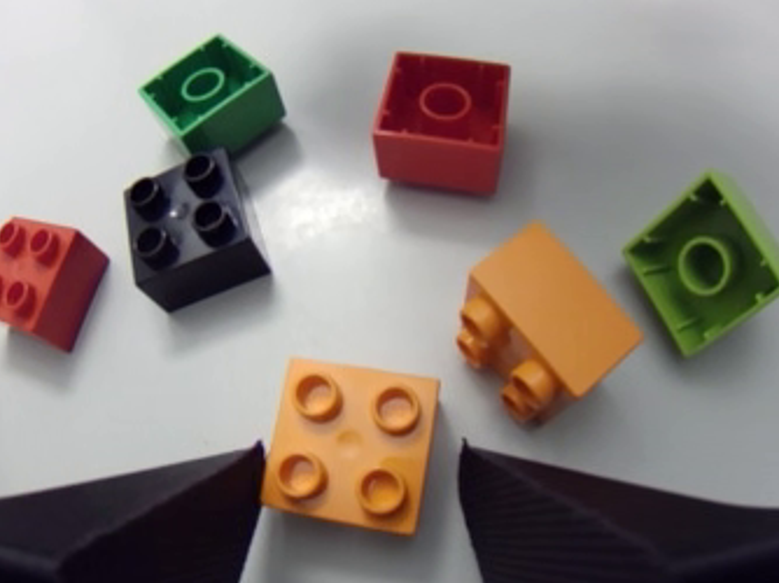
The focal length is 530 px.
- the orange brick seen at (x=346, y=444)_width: 3 cm
